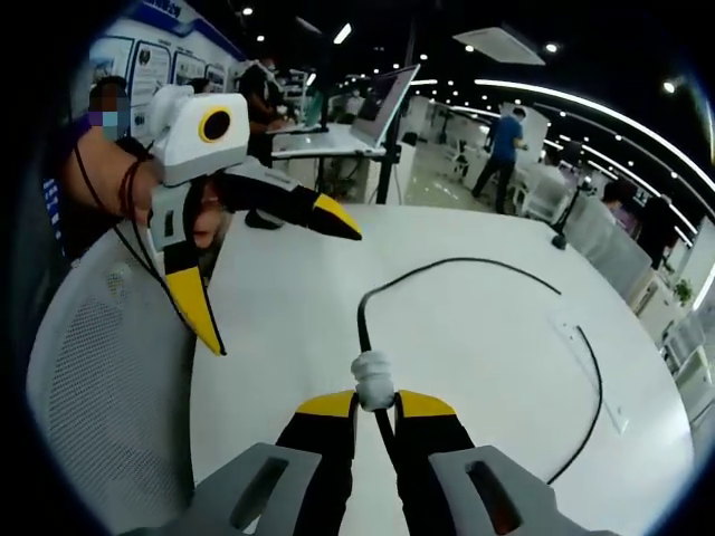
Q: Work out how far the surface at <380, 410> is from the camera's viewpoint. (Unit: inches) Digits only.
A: 4.2
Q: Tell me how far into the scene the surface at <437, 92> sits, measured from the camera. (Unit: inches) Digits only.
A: 167.7
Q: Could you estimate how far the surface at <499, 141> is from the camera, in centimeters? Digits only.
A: 249.5
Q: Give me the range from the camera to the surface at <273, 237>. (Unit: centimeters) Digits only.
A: 42.6
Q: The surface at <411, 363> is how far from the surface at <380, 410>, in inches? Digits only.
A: 6.7
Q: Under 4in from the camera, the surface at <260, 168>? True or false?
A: false
